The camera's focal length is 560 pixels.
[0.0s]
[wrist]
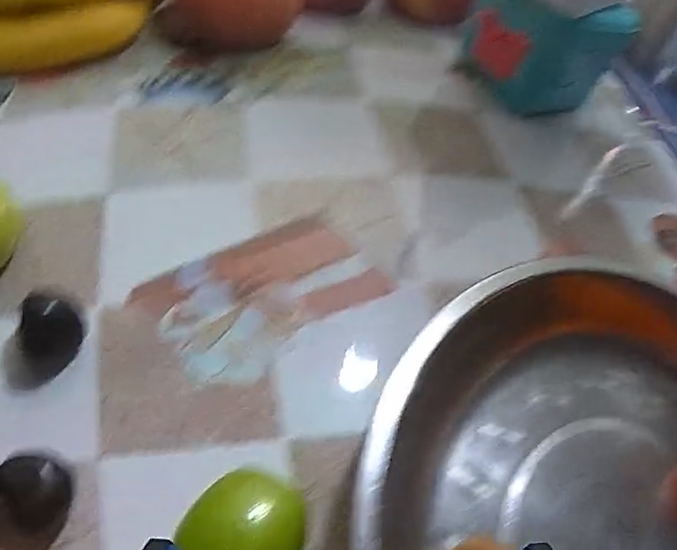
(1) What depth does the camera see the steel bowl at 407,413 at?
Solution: 0.170 m
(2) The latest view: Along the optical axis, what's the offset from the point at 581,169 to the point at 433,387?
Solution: -0.125 m
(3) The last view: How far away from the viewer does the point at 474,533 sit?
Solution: 0.179 m
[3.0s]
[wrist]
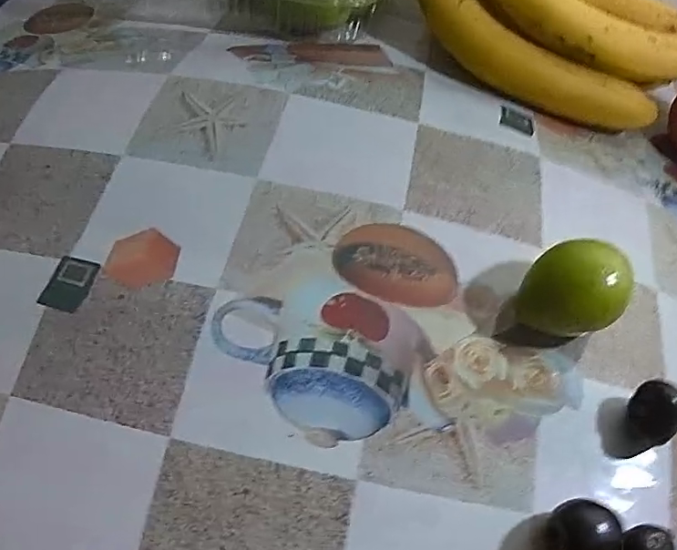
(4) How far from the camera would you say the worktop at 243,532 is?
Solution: 0.166 m
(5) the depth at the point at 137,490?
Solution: 0.169 m
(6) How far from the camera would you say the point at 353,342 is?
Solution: 0.211 m
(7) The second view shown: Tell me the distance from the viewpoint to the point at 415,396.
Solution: 0.202 m
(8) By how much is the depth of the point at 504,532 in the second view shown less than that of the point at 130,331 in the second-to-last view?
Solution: 0.028 m
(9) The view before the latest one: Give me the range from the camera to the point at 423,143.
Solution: 0.290 m
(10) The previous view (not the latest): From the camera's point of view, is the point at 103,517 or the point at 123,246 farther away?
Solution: the point at 123,246
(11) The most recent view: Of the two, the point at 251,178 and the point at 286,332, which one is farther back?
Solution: the point at 251,178
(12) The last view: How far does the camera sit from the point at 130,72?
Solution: 0.289 m
